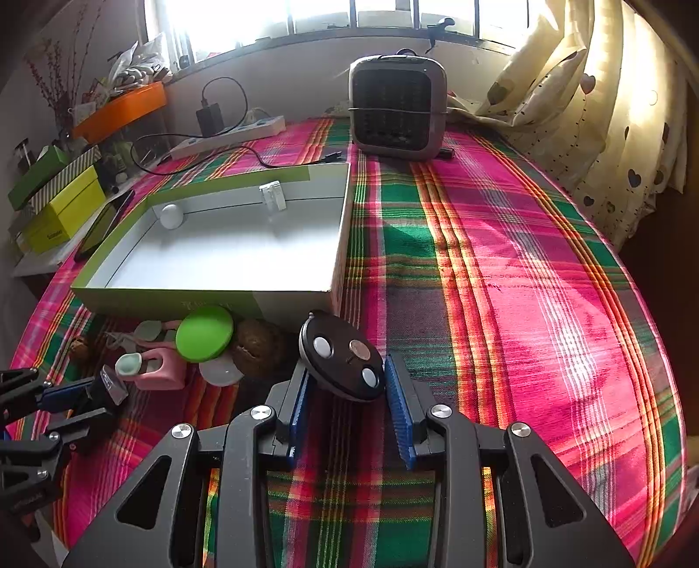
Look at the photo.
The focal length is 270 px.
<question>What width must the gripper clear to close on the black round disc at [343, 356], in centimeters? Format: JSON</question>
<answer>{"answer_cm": 4.3}</answer>
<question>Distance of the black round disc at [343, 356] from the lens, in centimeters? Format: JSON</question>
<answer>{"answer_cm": 10.6}</answer>
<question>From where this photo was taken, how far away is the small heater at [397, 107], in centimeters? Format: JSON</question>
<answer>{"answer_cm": 24.3}</answer>
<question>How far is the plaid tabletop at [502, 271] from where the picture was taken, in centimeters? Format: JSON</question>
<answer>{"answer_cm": 16.6}</answer>
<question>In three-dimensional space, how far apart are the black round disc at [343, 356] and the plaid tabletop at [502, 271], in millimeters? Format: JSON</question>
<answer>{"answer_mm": 132}</answer>
